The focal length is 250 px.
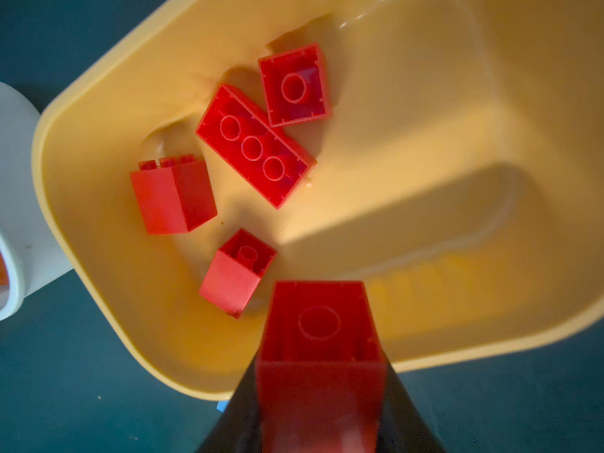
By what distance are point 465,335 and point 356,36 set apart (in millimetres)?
149

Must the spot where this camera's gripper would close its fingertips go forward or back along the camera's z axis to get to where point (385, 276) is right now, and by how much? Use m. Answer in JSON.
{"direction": "forward", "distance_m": 0.065}

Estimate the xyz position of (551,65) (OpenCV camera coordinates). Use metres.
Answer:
(0.103, -0.062, 0.099)

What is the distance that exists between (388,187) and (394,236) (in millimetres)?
30

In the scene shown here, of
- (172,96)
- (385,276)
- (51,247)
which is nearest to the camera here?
(172,96)

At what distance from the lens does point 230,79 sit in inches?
5.75

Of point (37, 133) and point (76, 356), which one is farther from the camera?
point (76, 356)

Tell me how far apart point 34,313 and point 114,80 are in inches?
12.01

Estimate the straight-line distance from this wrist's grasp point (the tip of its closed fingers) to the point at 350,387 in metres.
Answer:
0.038

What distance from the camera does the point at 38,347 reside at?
11.91 inches

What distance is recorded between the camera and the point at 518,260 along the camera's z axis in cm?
12.1

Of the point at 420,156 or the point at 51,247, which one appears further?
the point at 51,247

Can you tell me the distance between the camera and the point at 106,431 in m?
0.325

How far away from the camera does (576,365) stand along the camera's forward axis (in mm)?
165

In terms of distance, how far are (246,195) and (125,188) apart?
0.077m

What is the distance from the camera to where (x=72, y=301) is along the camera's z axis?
263 mm

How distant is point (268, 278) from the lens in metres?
0.192

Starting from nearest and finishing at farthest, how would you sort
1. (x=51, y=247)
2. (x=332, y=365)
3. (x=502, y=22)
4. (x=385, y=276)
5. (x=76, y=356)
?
(x=332, y=365)
(x=502, y=22)
(x=385, y=276)
(x=51, y=247)
(x=76, y=356)

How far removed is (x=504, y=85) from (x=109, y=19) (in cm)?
23.8

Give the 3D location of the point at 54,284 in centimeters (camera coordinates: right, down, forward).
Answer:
(-24.6, 5.4, 26.2)

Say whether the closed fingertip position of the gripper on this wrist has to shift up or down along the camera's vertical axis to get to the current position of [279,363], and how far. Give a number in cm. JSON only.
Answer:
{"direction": "up", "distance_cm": 1.7}

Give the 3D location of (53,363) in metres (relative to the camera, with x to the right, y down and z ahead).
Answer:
(-0.287, 0.147, 0.306)

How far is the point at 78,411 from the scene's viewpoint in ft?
1.068

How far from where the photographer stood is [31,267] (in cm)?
17.1

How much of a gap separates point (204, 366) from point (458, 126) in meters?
0.200

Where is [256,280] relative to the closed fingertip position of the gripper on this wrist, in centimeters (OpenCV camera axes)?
(-3.1, -1.7, 6.1)
